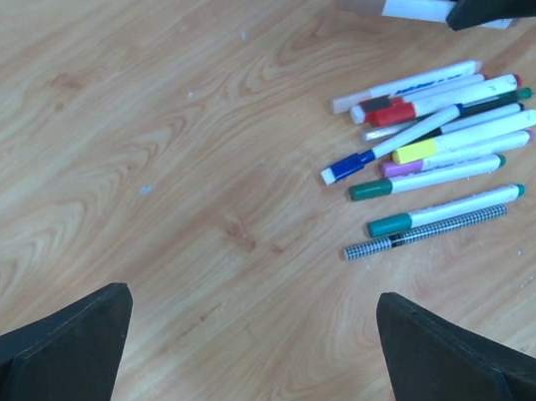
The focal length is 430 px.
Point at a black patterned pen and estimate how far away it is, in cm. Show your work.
Location: (427, 232)
Edge pixels: (345, 254), (506, 210)
Span in the image = sqrt((506 - 345)^2 + (254 - 210)^2) = 167 px
Actual span ≈ 12.9 cm
Depth = focal length * actual span / span in the image = 430 * 12.9 / 167 = 33.2 cm
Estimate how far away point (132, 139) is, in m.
0.33
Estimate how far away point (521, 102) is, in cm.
34.3
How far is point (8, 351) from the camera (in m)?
0.09
